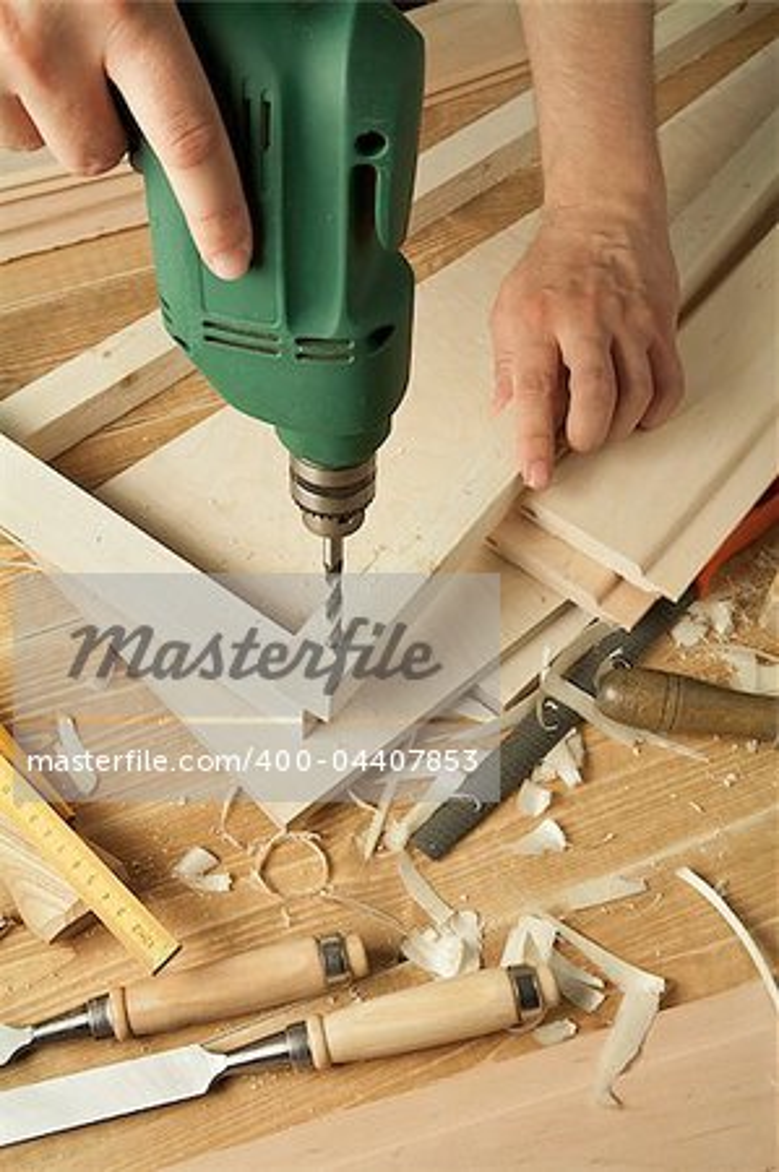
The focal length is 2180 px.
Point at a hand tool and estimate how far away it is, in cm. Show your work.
Pixel: (538, 735)
Opposite edges: (420, 850), (689, 592)
Size in the image = √((689 − 420)² + (850 − 592)²) = 373 px
Physical size ≈ 18.6 cm
Distance = focal length × physical size / size in the image = 2180 × 18.6 / 373 = 108.7 cm
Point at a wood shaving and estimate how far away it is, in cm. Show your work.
Pixel: (626, 1014)
Opposite edges: (605, 949), (618, 1105)
Size in the image = √((618 − 605)² + (1105 − 949)²) = 157 px
Physical size ≈ 7.3 cm
Distance = focal length × physical size / size in the image = 2180 × 7.3 / 157 = 101.4 cm
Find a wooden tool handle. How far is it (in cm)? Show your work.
Pixel: (227, 988)
Opposite edges: (113, 1017), (363, 951)
Size in the image = √((363 − 113)² + (1017 − 951)²) = 259 px
Physical size ≈ 11.8 cm
Distance = focal length × physical size / size in the image = 2180 × 11.8 / 259 = 99.3 cm
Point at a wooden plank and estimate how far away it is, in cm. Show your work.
Pixel: (569, 571)
Opposite edges: (498, 527), (644, 613)
Size in the image = √((644 − 498)² + (613 − 527)²) = 169 px
Physical size ≈ 8.8 cm
Distance = focal length × physical size / size in the image = 2180 × 8.8 / 169 = 113.5 cm
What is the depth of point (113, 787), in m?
1.077
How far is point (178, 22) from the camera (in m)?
0.862
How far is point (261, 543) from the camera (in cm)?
113.8
